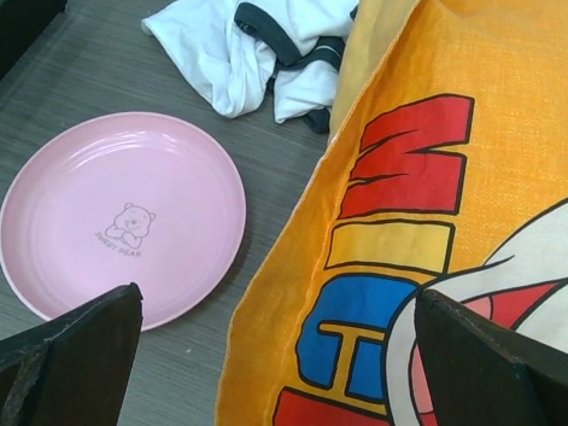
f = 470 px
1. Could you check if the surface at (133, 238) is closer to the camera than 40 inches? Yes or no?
Yes.
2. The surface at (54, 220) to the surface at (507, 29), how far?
14.6 inches.
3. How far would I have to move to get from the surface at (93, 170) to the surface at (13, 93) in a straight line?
5.2 inches.
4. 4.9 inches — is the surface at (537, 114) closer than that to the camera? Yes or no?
No.
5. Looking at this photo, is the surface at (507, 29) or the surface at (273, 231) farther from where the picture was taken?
The surface at (273, 231).
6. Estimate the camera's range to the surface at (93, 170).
16.6 inches.
